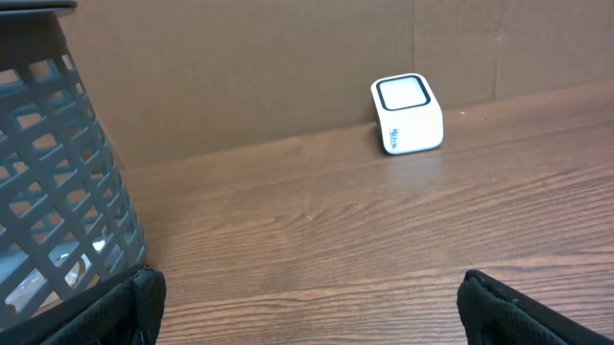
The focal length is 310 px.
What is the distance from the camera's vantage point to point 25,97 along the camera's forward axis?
0.21 metres

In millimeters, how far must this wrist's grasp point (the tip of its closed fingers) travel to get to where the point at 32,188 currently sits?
220

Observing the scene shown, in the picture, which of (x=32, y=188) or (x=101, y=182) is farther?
(x=101, y=182)

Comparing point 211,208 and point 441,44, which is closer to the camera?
point 211,208

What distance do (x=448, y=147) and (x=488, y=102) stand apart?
0.619 feet

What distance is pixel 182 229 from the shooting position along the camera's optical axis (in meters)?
0.43

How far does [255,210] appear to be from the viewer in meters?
0.44

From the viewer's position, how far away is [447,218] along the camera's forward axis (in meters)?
0.35

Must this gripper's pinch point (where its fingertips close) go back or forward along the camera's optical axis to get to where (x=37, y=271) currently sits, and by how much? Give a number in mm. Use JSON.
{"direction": "forward", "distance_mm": 114}

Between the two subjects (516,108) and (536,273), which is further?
(516,108)

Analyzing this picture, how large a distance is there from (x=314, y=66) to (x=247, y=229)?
1.096 ft

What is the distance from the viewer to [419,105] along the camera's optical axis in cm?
46.4

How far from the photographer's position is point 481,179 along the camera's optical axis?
15.38 inches

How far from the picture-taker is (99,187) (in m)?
0.27

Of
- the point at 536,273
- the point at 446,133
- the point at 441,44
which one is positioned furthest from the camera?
the point at 441,44

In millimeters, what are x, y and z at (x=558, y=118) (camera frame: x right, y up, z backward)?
(389, 86, -478)

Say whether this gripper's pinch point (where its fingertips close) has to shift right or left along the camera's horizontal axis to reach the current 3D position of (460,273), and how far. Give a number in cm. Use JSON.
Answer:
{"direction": "right", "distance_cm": 14.0}

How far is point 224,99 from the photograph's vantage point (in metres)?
0.62

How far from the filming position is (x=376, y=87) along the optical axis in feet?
1.69

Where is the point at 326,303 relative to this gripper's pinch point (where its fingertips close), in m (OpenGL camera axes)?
(0.018, -0.085, -0.190)

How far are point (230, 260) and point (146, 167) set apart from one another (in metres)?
0.41

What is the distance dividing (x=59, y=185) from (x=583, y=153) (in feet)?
1.83

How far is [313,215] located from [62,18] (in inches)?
23.15

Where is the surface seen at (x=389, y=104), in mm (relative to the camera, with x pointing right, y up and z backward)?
(125, 106, -481)

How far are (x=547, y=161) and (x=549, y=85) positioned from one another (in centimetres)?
27.6

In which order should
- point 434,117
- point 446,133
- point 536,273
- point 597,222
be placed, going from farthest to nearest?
point 446,133, point 434,117, point 597,222, point 536,273

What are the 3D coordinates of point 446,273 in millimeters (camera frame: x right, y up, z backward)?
(128, -92, -285)
